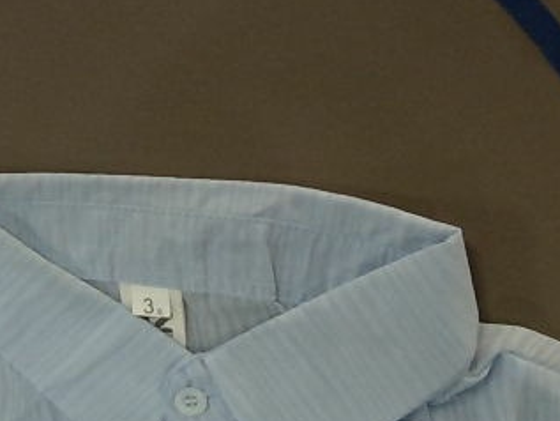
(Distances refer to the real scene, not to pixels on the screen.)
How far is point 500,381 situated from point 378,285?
0.180 ft

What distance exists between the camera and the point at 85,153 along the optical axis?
30.2 cm

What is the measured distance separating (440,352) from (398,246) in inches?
1.54

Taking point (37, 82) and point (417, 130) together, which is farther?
point (37, 82)

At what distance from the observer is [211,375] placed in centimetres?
30.5

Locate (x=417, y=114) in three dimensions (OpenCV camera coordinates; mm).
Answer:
(46, -32, 272)

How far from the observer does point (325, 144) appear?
0.923ft

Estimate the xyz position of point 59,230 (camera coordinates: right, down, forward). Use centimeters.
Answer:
(-8.3, 0.8, 30.8)

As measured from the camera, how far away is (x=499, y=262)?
10.90 inches

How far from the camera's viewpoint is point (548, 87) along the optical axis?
26.2 cm

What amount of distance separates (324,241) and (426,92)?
6.2 centimetres

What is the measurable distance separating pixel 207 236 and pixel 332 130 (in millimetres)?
60

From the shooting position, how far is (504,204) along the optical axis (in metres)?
0.272

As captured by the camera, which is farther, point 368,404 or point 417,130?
point 368,404

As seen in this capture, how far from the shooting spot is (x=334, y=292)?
0.286 meters

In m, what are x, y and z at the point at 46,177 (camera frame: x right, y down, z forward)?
(-0.087, -0.012, 0.304)

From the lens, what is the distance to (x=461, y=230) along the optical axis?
27.7 centimetres

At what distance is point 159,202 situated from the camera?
29.8cm

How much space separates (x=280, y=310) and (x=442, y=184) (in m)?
0.074

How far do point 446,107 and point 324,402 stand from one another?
11.4cm
